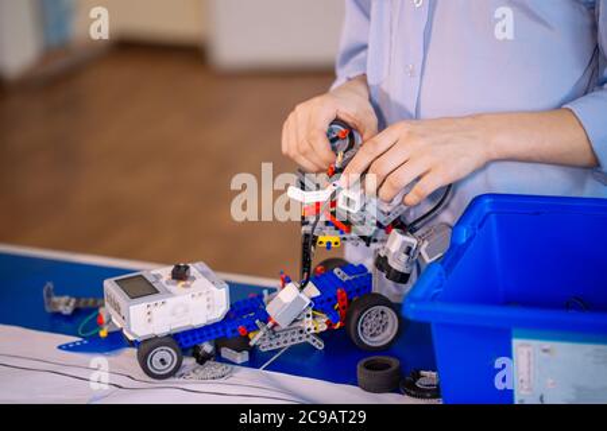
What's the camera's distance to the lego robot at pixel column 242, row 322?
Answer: 145.5 centimeters
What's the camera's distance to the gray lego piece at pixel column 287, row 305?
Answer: 143.0 centimeters
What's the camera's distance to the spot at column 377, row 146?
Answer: 140.0 centimeters
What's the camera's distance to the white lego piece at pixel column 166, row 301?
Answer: 139.7 centimeters
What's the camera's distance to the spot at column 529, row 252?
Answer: 143.5 centimeters
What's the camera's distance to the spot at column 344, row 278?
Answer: 151.1 centimeters
